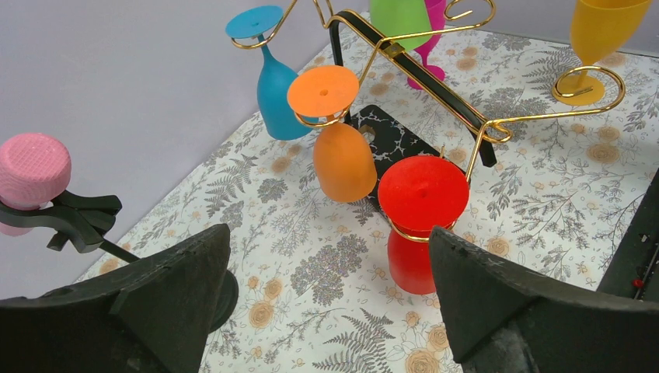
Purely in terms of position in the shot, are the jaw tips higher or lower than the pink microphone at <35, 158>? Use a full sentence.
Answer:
The jaw tips are lower in the shot.
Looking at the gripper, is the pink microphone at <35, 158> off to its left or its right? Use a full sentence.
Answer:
Aligning the TCP with the pink microphone at <35, 158> requires a shift to the left.
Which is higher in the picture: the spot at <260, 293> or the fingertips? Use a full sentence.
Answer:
The fingertips are higher in the picture.
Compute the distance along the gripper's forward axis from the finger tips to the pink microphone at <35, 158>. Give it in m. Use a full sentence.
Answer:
The axial distance from the jaws to the pink microphone at <35, 158> is 0.079 m.
